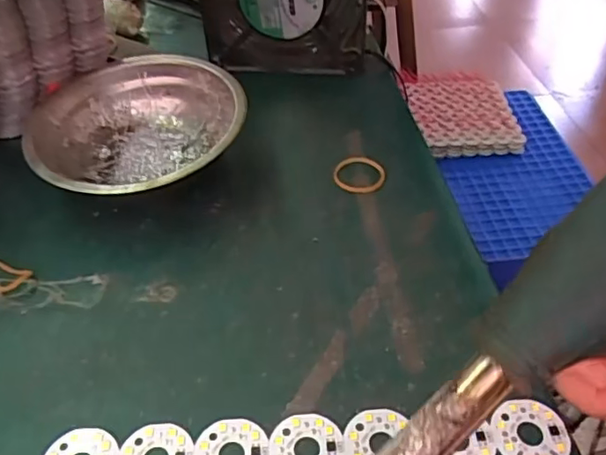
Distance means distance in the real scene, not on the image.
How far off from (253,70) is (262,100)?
35 millimetres

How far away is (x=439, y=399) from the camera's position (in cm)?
18.8

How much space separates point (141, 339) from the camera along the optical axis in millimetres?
281

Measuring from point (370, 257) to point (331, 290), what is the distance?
0.03m

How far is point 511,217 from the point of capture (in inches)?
40.30

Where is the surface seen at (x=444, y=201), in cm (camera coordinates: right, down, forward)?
(8.4, -1.5, 34.5)

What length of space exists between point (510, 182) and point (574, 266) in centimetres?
96.1

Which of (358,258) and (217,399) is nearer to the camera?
(217,399)

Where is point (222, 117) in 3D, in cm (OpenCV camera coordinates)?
(-5.1, -6.9, 36.8)

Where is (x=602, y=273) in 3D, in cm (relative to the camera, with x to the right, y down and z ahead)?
(9.4, 1.5, 18.3)

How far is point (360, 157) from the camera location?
0.38m

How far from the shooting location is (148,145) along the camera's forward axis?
385mm

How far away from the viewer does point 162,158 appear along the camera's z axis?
14.78 inches

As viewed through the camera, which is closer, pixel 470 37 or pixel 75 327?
pixel 75 327

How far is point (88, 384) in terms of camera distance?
0.27 m

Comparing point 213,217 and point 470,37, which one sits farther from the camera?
point 470,37

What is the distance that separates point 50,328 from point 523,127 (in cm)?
109.0

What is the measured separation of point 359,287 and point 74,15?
272mm

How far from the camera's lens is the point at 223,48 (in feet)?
1.48

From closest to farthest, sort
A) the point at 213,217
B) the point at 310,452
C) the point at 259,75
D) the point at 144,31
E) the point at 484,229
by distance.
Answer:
the point at 310,452, the point at 213,217, the point at 259,75, the point at 144,31, the point at 484,229

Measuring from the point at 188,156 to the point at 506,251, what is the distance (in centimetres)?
71.8

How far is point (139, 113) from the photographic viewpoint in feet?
1.31

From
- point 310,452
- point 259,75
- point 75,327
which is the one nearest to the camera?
point 310,452
